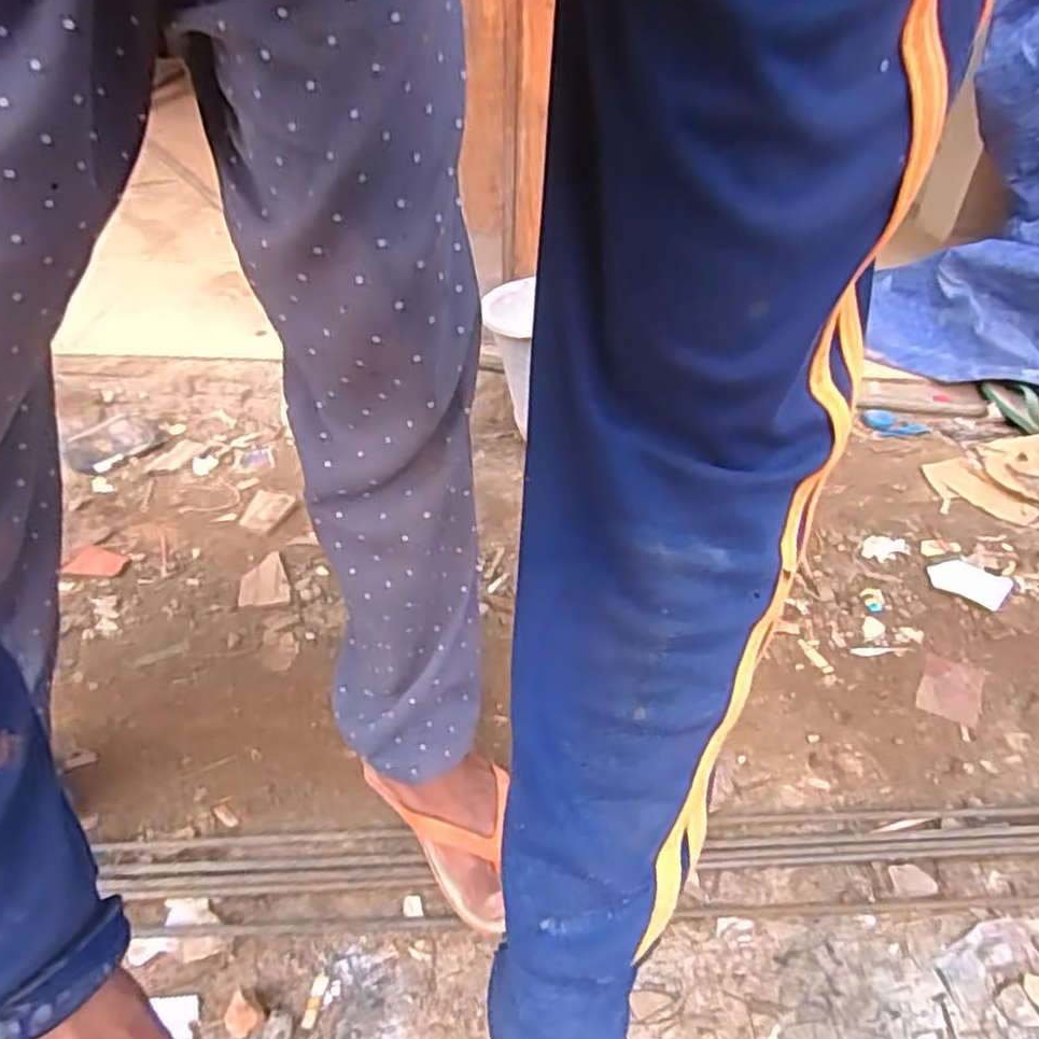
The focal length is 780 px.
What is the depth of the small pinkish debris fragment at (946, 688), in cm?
90.5
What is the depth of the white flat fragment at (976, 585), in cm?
102.6
